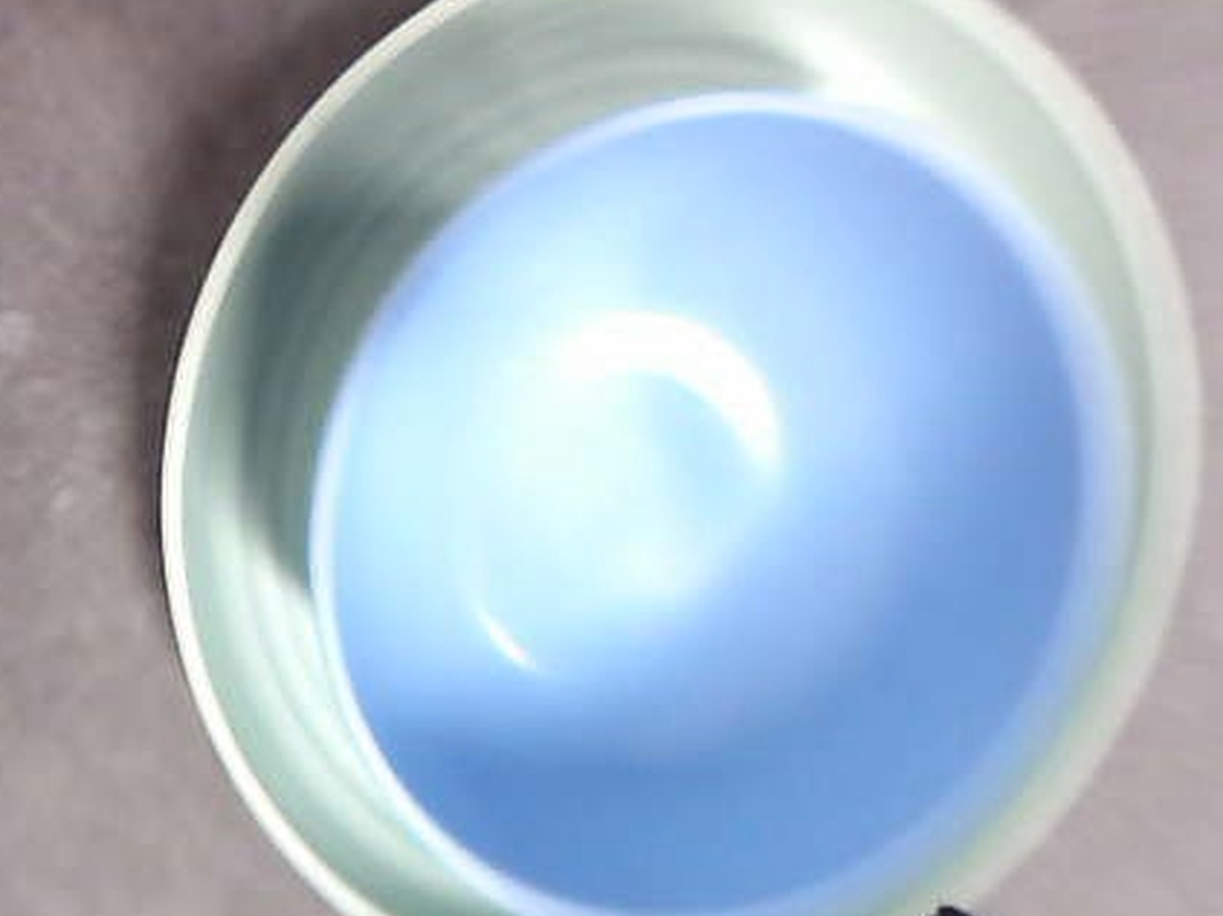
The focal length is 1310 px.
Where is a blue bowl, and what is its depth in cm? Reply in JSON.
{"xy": [723, 473], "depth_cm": 26.4}
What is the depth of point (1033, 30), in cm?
26.8
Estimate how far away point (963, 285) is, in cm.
22.0
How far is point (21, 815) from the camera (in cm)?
25.1
